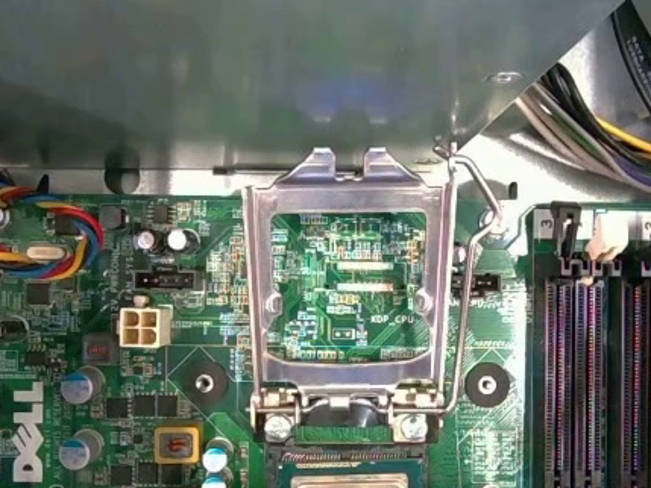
What's the spatial distance between the point at (234, 26) and the green motherboard near (66, 372)?
a. 20.2 centimetres
b. 6.4 centimetres
c. 11.4 centimetres
c
Checking: how far is the point at (234, 26) from my camera right now?
a. 4.0 centimetres
b. 7.8 centimetres
c. 2.0 centimetres
b
which is deeper the point at (355, 109) or the green motherboard near (66, 372)
a. the point at (355, 109)
b. the green motherboard near (66, 372)
b
Can you tell if the point at (161, 202) is more than 10 centimetres away from the camera?
a. Yes
b. No
a
Estimate the distance from the camera to the point at (530, 218).
a. 35.6 centimetres
b. 16.3 centimetres
c. 3.4 centimetres
d. 7.4 centimetres
b
